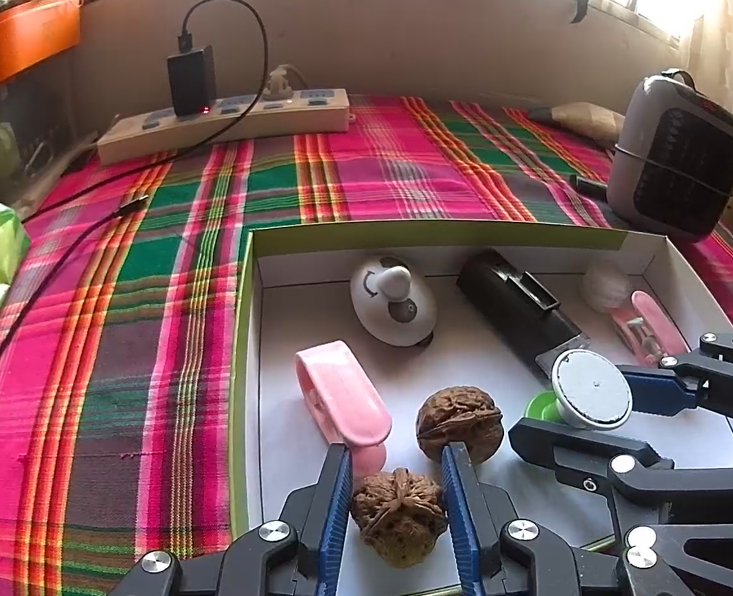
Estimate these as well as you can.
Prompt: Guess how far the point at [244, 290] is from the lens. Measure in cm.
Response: about 14.7 centimeters

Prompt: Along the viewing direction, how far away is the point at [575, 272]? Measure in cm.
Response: about 21.0 centimeters

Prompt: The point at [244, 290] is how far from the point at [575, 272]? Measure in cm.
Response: about 18.0 centimeters

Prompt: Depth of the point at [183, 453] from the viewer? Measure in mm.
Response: about 131 millimeters

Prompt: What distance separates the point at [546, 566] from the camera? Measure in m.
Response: about 0.057 meters

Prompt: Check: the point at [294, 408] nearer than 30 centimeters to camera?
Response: yes

